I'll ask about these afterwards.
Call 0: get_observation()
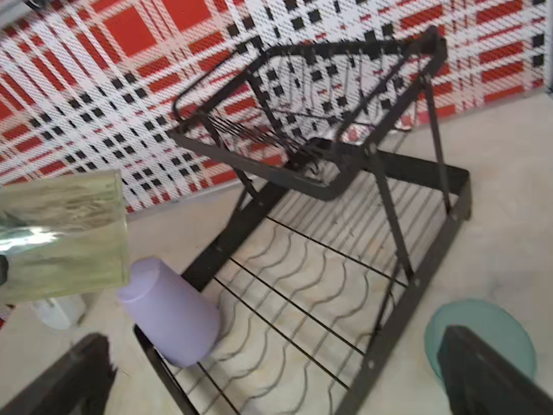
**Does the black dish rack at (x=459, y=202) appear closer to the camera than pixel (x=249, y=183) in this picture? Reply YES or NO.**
YES

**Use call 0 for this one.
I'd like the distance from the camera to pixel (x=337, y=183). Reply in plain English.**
It's 25.5 centimeters away.

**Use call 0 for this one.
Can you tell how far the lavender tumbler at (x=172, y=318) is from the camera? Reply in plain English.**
That's 43.0 centimeters.

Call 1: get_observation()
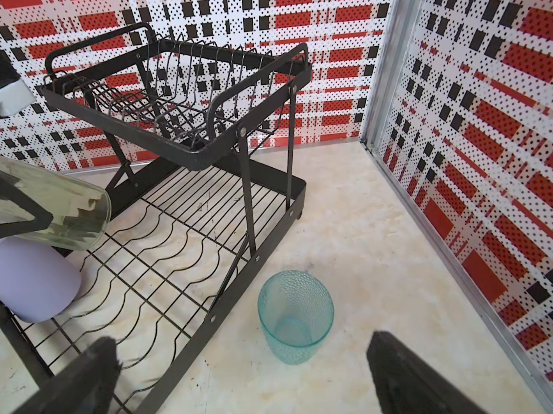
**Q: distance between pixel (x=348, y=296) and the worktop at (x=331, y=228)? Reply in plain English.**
Approximately 11.8 centimeters.

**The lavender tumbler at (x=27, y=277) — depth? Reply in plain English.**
Somewhere near 28.0 centimeters.

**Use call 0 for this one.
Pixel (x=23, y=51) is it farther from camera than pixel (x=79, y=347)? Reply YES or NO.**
YES

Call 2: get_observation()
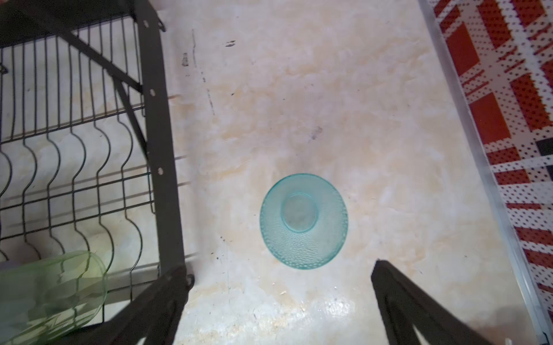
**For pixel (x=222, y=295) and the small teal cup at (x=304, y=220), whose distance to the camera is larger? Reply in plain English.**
Pixel (x=222, y=295) sits farther back.

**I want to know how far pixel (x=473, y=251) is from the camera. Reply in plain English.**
Depth: 24.5 centimeters.

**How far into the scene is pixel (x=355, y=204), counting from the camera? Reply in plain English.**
26.1 centimeters or so.

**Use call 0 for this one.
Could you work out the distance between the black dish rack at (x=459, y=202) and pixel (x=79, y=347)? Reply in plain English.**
42.7 centimeters

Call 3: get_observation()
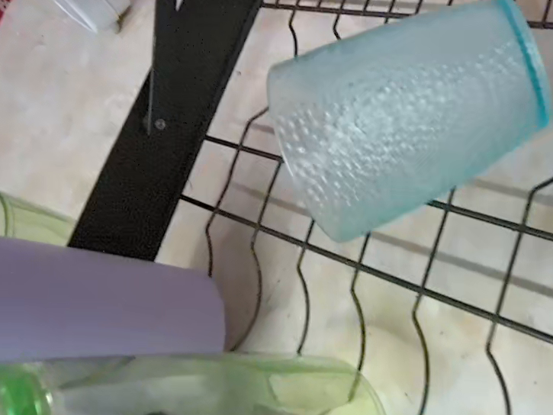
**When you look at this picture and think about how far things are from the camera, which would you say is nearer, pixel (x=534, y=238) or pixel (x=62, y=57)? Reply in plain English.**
Pixel (x=534, y=238) is closest.

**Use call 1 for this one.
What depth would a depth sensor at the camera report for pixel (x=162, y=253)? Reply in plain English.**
About 42.1 centimeters from the camera.

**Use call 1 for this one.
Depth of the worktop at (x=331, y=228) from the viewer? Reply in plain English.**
I'd say 46.8 centimeters.

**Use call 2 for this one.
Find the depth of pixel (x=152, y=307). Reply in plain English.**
Pixel (x=152, y=307) sits about 7.7 centimeters away.

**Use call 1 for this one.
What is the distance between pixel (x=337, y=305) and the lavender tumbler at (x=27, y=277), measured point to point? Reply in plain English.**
They're about 39.8 centimeters apart.

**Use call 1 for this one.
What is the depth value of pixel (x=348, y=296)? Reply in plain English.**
I'd say 38.6 centimeters.

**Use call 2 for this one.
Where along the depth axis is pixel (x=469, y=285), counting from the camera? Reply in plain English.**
24.0 centimeters, roughly.

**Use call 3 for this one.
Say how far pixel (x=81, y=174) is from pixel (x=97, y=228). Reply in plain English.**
Looks like 16.6 centimeters.

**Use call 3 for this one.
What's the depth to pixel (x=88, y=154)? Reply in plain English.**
It's about 46.6 centimeters away.

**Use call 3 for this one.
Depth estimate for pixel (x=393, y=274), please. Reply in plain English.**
About 25.2 centimeters from the camera.

